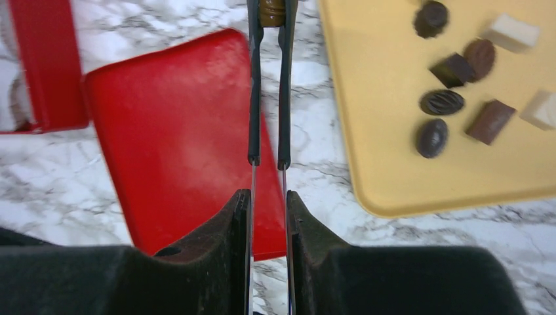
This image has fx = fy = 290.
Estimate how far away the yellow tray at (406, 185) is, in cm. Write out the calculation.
Physical size ≈ 16.5 cm
Edge pixels: (437, 37), (437, 211)
Size in pixels = 211 − 37 = 174 px
Distance from the camera = focal length × physical size ÷ size in pixels = 290 × 16.5 ÷ 174 = 27.5 cm
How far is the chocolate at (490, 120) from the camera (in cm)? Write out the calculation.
Physical size ≈ 2.3 cm
Edge pixels: (480, 113), (502, 129)
Size in pixels = √((502 − 480)² + (129 − 113)²) = 27 px
Distance from the camera = focal length × physical size ÷ size in pixels = 290 × 2.3 ÷ 27 = 24.7 cm
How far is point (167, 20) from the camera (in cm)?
29.8
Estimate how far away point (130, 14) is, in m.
0.304
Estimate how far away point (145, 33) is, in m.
0.305
